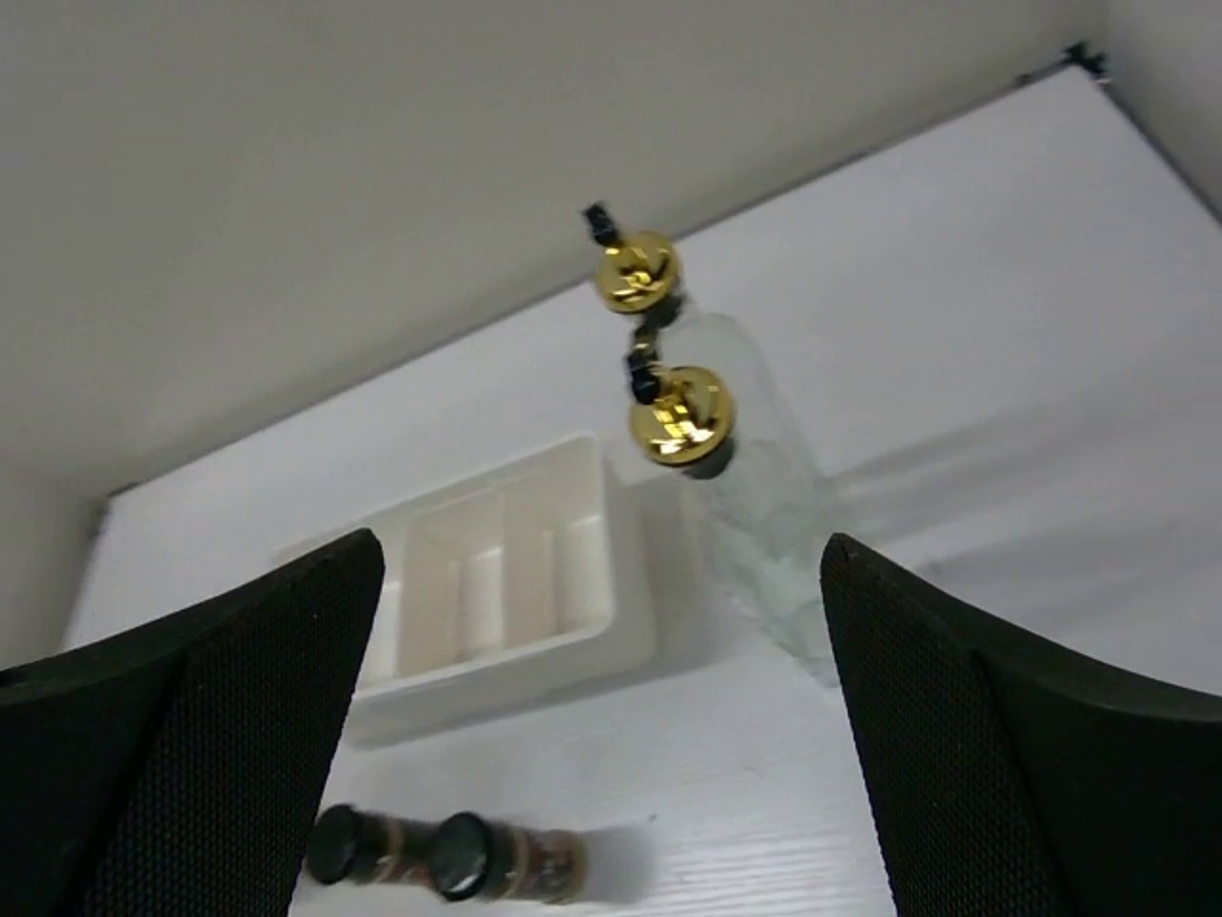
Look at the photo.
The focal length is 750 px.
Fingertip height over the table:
0.329 m
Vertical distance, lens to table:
0.450 m
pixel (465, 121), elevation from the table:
0.179 m
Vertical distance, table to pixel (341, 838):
0.104 m
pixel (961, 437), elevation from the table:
0.000 m
